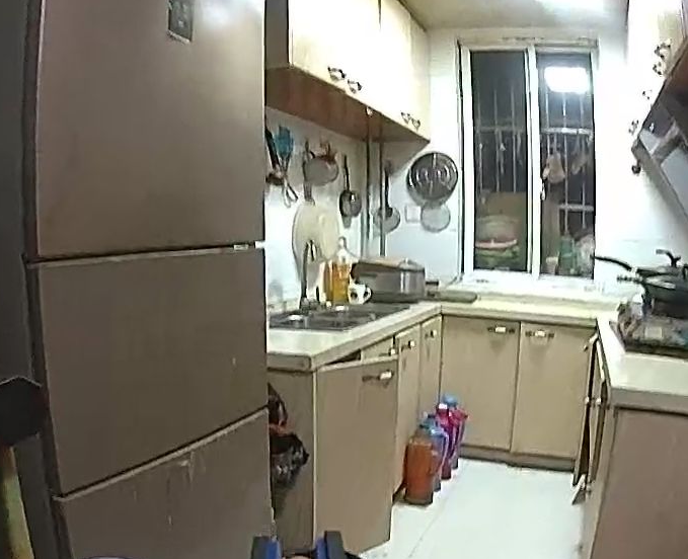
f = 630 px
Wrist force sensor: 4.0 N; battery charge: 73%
I'd like to know which is nearer the camera: the fridge near (135, 225) or the point at (646, 473).
=> Looks like the fridge near (135, 225).
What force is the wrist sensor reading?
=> The wrist force sensor is reading 4.0 N.
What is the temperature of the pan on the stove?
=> I can't tell the pan's temperature from a photo.
How far does the camera sit from the point at (429, 260)? A rough figure will do.
=> Depth: 3.5 metres.
the point at (565, 410) further from lens than the point at (610, 507)
Yes or no?
=> yes
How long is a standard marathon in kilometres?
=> About 42.2 kilometres
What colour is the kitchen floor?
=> The kitchen floor is white.
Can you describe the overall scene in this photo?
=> This is a narrow kitchen with light wooden cabinets along both sides and a sliding window at the far end. A tall fridge stands on the left, followed by a counter with a sink and utensils hanging on the wall above it. A stove with a pan is on the right, and several bottle-like containers stand on the floor by the cabinets.
What distance separates the point at (78, 47) from the camera? A rough figure will do.
=> That's 0.8 metres.
